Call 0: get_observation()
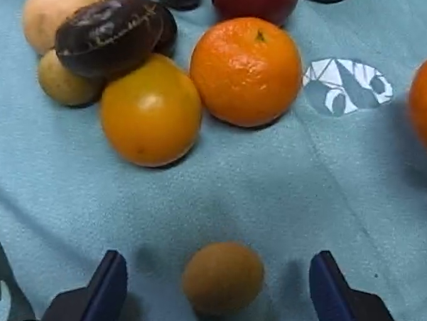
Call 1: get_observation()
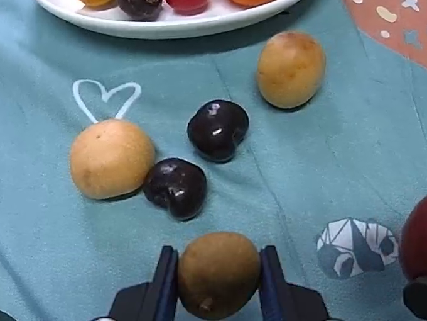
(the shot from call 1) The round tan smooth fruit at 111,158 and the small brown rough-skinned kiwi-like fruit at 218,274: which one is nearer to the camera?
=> the small brown rough-skinned kiwi-like fruit
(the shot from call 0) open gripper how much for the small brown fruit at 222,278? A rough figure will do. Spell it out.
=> three centimetres
